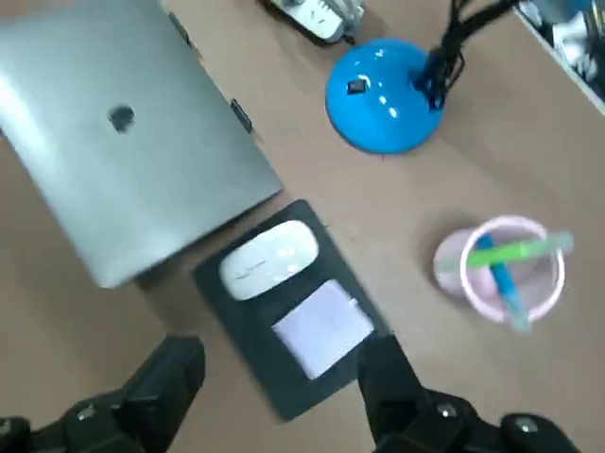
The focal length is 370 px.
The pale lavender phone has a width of nine centimetres.
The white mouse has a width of six centimetres.
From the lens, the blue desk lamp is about forty-two centimetres away.
